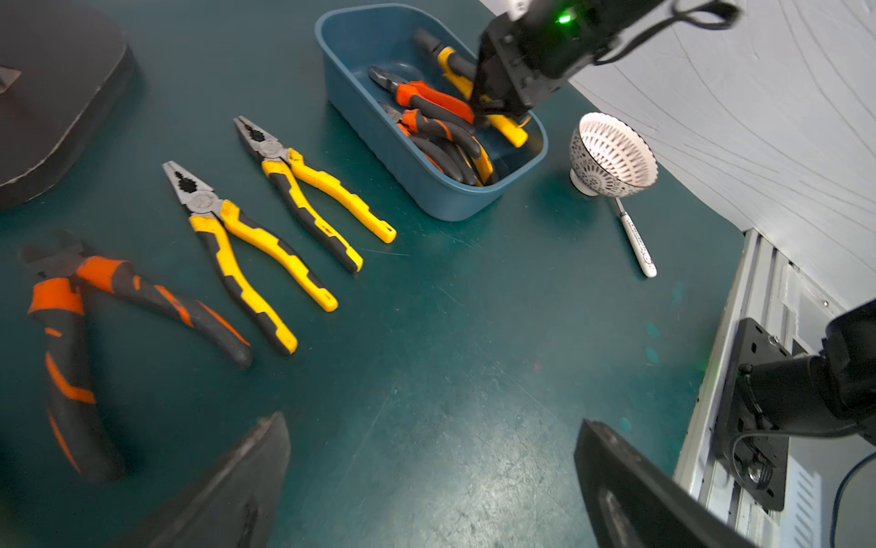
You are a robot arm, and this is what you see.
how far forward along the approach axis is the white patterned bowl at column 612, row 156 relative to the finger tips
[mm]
Around 367mm forward.

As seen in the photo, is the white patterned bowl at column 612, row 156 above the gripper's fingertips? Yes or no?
Yes.

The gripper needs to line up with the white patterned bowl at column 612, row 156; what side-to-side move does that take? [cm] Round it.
About 24cm to the right.

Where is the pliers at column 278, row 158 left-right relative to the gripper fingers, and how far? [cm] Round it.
Around 14cm to the left.

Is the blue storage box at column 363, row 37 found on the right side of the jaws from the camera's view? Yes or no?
No.

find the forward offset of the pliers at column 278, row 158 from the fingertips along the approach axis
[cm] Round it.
Around 22cm forward.

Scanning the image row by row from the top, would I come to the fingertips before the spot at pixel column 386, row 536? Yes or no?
Yes.

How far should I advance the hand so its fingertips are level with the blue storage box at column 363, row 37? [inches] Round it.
Looks like 14in.

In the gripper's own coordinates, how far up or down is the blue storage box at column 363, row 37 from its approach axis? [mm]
You'd move 146mm up.

